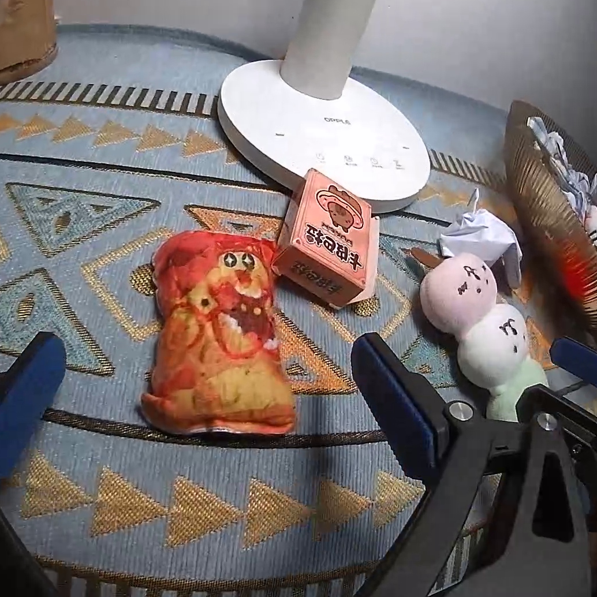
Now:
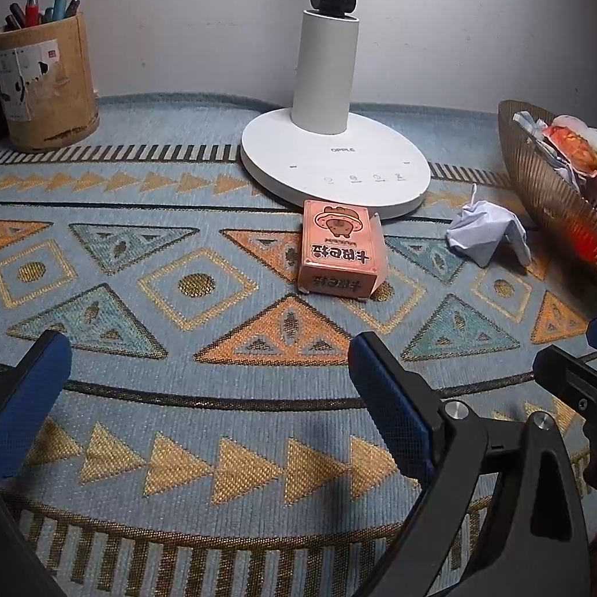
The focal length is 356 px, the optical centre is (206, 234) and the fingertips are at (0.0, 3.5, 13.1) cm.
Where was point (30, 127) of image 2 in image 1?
out of view
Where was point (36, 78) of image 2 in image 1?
out of view
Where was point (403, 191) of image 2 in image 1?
[403, 186]
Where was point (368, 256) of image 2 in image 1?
[361, 262]
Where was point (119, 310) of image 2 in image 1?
[58, 307]
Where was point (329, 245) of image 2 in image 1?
[325, 232]
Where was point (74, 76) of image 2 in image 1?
[32, 0]
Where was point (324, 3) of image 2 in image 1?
out of view
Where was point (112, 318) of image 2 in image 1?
[50, 317]
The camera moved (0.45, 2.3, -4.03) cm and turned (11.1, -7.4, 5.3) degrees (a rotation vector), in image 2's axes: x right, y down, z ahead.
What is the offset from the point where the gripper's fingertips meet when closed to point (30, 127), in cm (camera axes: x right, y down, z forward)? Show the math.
Same point in image 1: out of view, so can't triangulate
Depth ≈ 29.1 cm
Right of the camera ≈ -16.3 cm
Down from the camera ≈ -9.9 cm
Offset = (right, down, depth) - fingertips = (-16.3, -9.9, 29.1) - (0.0, 3.5, 13.1) = (-16.3, -13.4, 16.0) cm
Between the fingers? no
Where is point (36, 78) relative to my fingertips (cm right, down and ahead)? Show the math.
Same point in image 1: out of view, so can't triangulate
Depth ≈ 26.1 cm
Right of the camera ≈ -14.7 cm
Down from the camera ≈ -13.5 cm
Offset = (right, down, depth) - fingertips = (-14.7, -13.5, 26.1) - (0.0, 3.5, 13.1) = (-14.7, -17.0, 13.0) cm
Between the fingers? no
